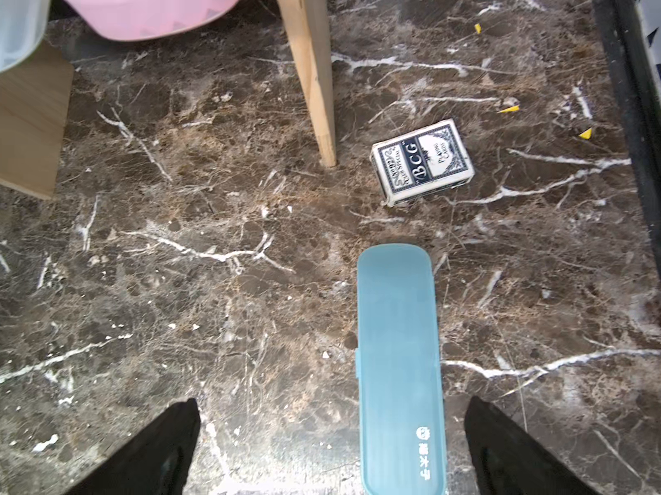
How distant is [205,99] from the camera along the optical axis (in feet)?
1.233

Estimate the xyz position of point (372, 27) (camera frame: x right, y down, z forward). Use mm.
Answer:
(54, -264, 366)

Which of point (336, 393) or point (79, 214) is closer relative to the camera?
point (336, 393)

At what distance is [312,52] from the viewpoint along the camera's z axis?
19.0cm

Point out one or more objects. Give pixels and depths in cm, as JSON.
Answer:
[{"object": "teal pencil case", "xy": [399, 365], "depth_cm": 25.8}, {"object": "playing-card box", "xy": [422, 161], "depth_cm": 29.7}]

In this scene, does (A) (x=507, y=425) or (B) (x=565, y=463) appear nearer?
(A) (x=507, y=425)

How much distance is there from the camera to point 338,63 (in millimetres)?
362

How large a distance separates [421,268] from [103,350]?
366 millimetres

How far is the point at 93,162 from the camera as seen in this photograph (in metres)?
0.376

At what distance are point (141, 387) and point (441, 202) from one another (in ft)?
1.243

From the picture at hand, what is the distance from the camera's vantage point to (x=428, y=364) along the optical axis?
10.05 inches

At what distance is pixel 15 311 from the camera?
341 millimetres

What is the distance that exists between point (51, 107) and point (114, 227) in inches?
7.62

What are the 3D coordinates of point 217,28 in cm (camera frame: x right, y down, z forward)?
(-16.1, -29.0, 40.1)

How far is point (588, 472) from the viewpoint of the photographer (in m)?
0.235

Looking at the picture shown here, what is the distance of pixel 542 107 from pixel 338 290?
0.968 ft

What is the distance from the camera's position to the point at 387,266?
0.280 m
